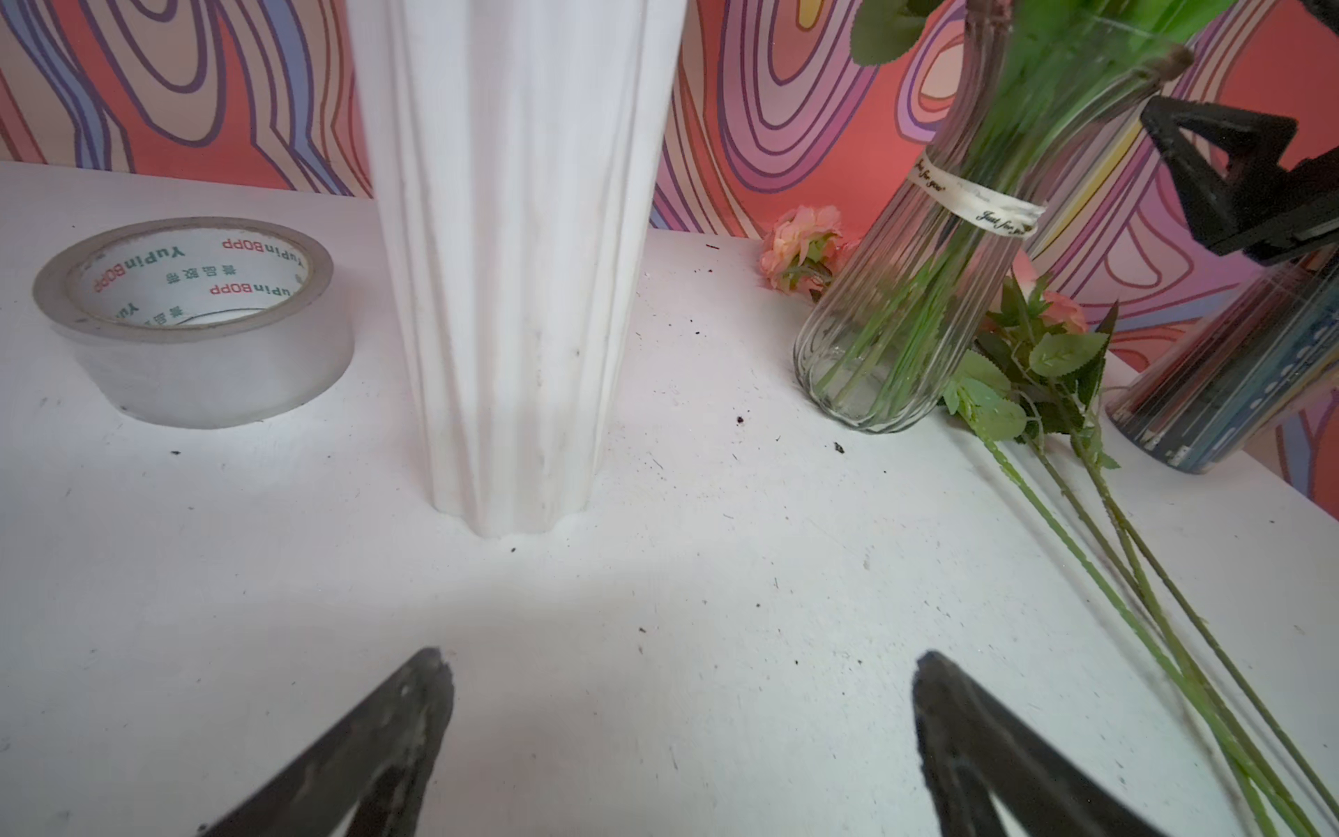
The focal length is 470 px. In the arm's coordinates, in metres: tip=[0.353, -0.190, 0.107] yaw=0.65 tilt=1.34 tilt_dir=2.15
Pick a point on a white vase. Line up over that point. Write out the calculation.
White vase: at (522, 290)
Spot straight below the gripper: (595, 800)
Error right in the image ≈ -0.050 m
Error up in the image ≈ 0.080 m
Image right, in the arm's axes = (cos(yaw), sin(yaw)) = (cos(0.65), sin(0.65)) = (0.796, 0.605)
Image up, in the arm's axes = (-sin(yaw), cos(yaw)) = (-0.605, 0.796)
Move = error right × image right + error up × image up = -0.050 × (0.796, 0.605) + 0.080 × (-0.605, 0.796) = (-0.088, 0.033) m
Target = tip + move = (0.353, -0.190) + (-0.088, 0.033) = (0.265, -0.157) m
Length of the move = √((-0.088)² + 0.033²) = 0.094 m
Lined up to begin with (within 0.02 m)? 0.094 ≥ 0.02, so no
